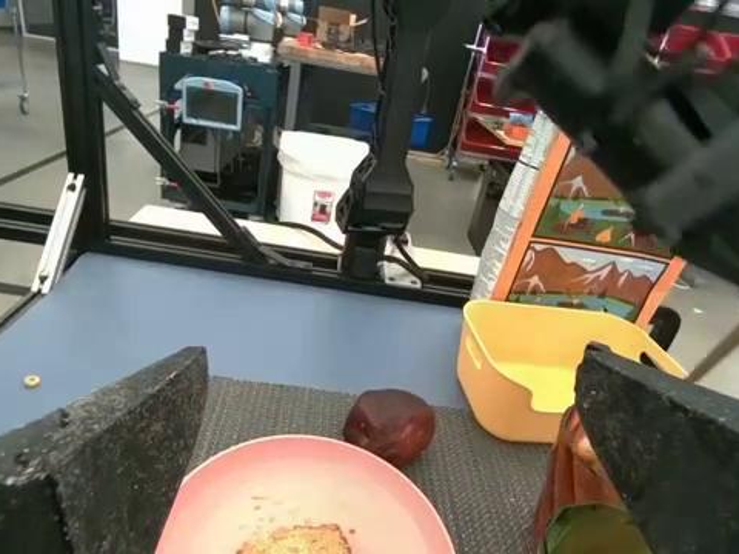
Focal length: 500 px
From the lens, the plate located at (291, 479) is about 0.37 meters away.
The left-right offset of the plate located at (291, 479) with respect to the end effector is 0.05 meters to the left.
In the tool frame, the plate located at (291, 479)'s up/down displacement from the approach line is 0.22 meters down.
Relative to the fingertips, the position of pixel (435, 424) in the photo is lower.
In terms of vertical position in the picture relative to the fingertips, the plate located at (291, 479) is further down.
